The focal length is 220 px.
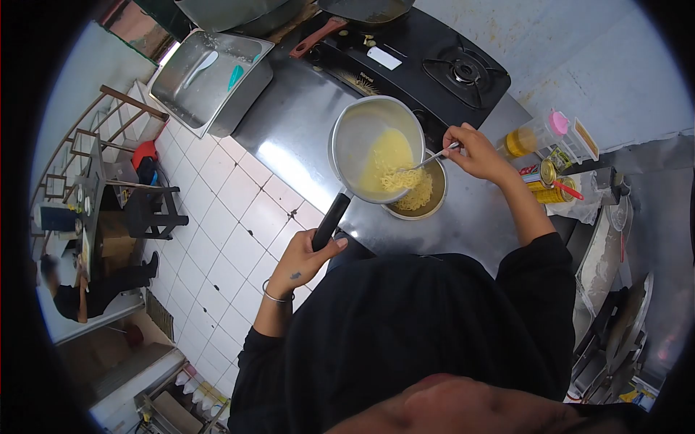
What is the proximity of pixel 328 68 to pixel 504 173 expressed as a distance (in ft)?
1.747

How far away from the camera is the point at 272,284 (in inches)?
11.83

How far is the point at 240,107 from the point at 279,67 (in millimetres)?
202

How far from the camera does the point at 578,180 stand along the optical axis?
46.9 cm

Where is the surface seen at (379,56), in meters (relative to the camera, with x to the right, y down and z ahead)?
(0.019, -0.403, 0.459)

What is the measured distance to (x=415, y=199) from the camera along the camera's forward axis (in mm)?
533

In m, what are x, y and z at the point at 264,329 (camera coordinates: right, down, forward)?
(-0.177, 0.189, 0.299)

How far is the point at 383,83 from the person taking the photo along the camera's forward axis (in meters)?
0.478

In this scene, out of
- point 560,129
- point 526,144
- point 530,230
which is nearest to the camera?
point 530,230

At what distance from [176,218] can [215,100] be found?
1416mm

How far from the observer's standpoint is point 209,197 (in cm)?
141.3

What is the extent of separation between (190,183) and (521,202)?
2138 mm

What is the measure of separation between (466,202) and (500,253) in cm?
19.4

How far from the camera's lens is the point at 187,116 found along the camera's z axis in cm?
53.5

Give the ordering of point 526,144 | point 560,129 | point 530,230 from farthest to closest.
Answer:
point 526,144
point 560,129
point 530,230

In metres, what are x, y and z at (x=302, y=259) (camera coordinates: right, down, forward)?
(-0.100, 0.063, 0.303)

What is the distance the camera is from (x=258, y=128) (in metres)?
0.574

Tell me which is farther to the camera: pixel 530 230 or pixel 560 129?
pixel 560 129

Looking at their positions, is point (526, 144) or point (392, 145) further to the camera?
point (526, 144)

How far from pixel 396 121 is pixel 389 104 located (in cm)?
3.9

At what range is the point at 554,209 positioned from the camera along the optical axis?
55.0 centimetres

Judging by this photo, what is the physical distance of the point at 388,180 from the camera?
430 millimetres

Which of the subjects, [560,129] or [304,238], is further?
[560,129]
